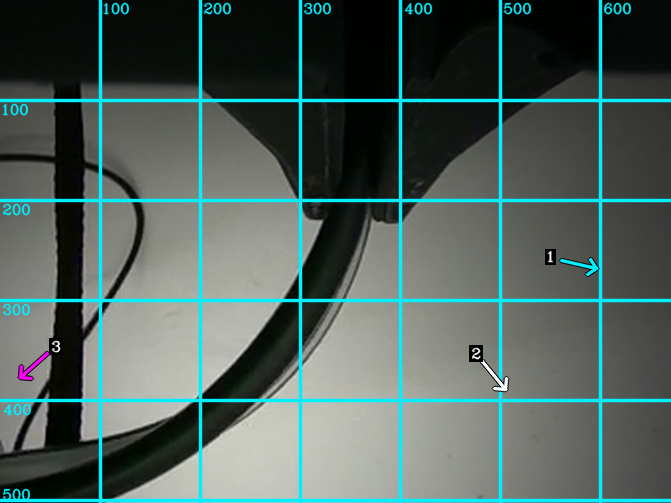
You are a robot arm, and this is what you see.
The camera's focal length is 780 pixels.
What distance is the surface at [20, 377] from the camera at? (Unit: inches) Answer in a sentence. The camera is 21.4 inches from the surface at [20, 377].
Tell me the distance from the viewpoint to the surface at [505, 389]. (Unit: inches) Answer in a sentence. Its depth is about 19.2 inches.
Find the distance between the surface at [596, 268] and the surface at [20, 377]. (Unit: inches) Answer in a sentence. The distance is about 15.5 inches.
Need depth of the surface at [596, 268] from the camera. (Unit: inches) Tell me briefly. Roughly 16.9 inches.
